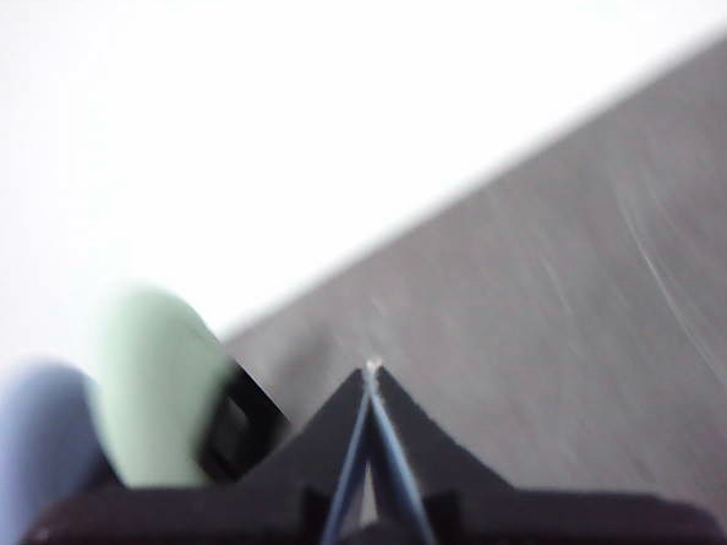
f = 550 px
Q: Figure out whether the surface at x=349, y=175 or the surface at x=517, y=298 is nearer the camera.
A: the surface at x=517, y=298
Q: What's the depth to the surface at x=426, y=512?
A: 7.2 cm
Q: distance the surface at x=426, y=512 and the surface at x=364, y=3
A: 70.2 cm
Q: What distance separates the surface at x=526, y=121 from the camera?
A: 72.9 cm
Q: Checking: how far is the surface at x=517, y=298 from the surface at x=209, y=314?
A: 53.9 cm
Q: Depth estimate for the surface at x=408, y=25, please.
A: 68.5 cm
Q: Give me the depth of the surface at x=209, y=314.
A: 87.0 cm
